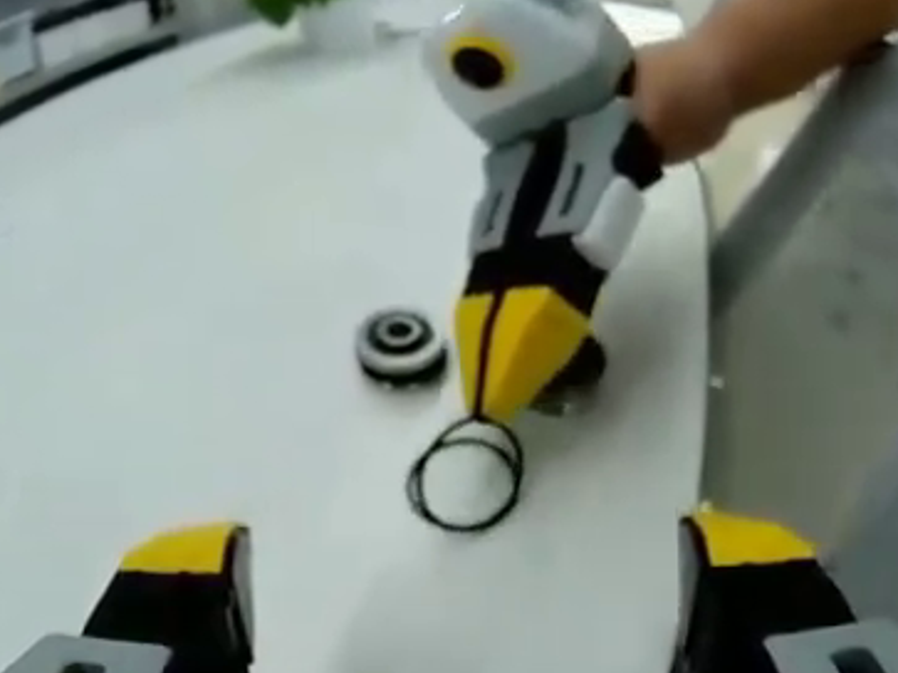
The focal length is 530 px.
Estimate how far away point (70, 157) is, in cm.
51.5
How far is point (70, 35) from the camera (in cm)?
173.4
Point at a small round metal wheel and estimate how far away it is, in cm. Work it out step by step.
Pixel: (399, 342)
Edges: (401, 310), (401, 387)
Size in the image = 387 - 310 = 77 px
Physical size: about 3.7 cm
Depth = focal length * physical size / size in the image = 530 * 3.7 / 77 = 25.5 cm
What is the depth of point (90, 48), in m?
1.859
